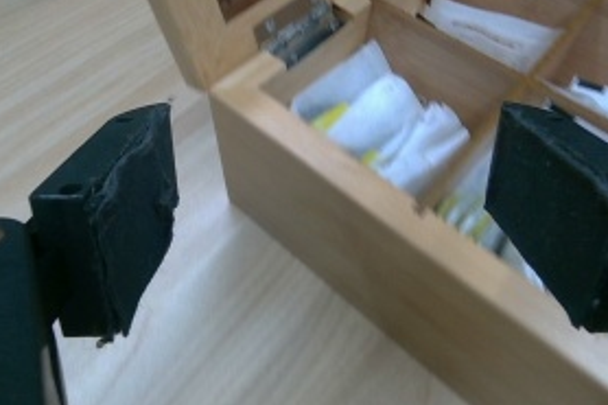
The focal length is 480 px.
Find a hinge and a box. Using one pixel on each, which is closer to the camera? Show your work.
Hinge: at (289, 31), depth ≈ 18.1 cm
Box: at (213, 9), depth ≈ 15.7 cm
Compare the depths: 15.7 < 18.1
Closer: box
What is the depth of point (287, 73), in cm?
17.5
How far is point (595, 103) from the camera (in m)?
0.18
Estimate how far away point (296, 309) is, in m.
0.19
